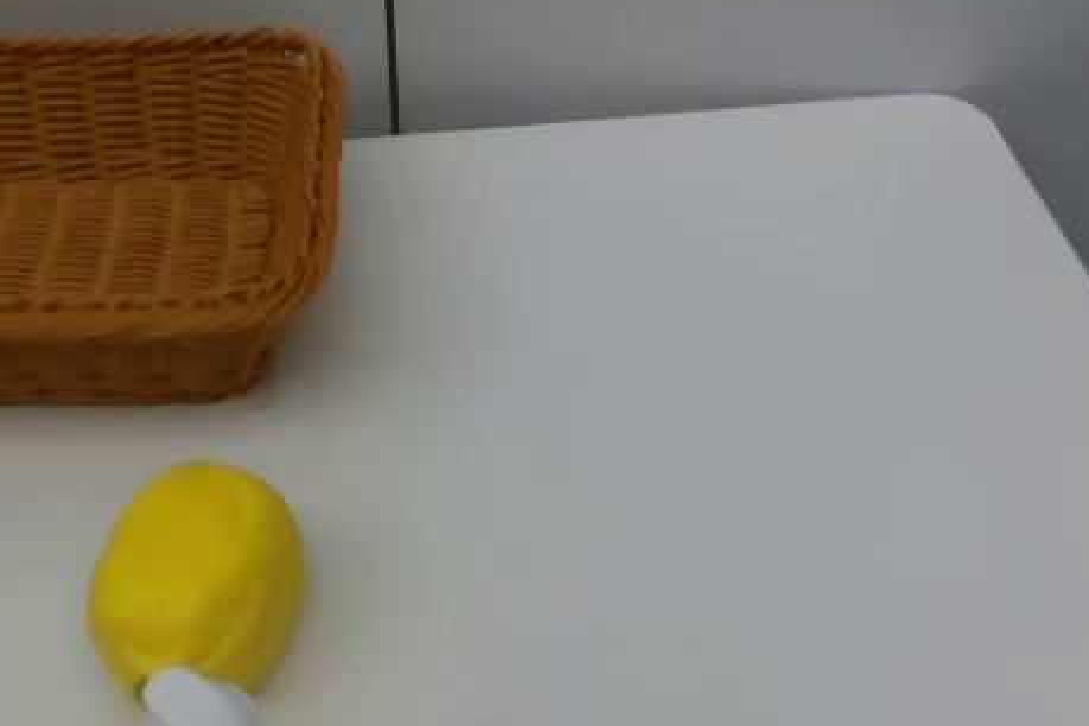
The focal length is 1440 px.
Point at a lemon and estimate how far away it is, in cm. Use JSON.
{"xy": [200, 563], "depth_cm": 44.0}
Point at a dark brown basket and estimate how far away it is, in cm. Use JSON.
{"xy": [74, 219], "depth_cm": 64.6}
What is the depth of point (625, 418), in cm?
55.2
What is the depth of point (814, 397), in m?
0.557
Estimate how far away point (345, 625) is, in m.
0.489
